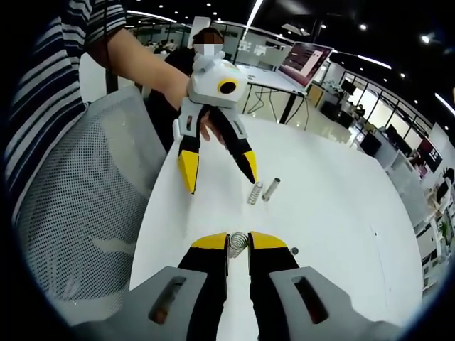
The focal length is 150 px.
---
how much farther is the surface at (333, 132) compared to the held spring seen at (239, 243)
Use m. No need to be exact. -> Around 2.96 meters.
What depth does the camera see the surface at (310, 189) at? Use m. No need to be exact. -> Around 0.34 meters.
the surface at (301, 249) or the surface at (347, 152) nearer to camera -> The surface at (301, 249).
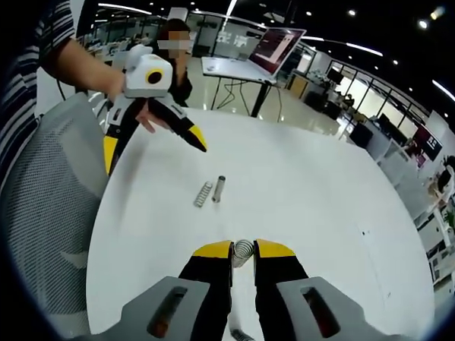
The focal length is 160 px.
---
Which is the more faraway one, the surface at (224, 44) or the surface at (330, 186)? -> The surface at (224, 44).
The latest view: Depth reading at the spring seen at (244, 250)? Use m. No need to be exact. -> Around 0.11 meters.
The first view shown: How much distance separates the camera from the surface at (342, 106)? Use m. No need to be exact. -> Around 3.53 meters.
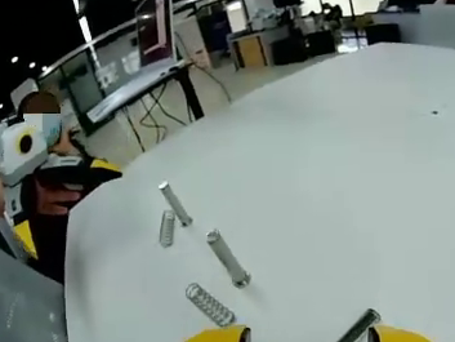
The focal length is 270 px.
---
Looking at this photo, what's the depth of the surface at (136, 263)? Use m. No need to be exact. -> Around 0.30 meters.
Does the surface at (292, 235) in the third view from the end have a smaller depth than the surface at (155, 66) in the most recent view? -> Yes.
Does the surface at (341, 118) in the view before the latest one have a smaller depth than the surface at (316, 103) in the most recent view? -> No.
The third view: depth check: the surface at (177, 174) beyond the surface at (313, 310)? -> Yes.
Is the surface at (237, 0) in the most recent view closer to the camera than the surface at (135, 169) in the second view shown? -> No.
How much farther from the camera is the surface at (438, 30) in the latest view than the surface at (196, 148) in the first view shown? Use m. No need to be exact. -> 0.56 meters.
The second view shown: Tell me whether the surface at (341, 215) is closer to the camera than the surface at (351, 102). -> Yes.
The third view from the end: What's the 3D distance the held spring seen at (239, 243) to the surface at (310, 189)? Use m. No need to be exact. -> Around 0.29 meters.
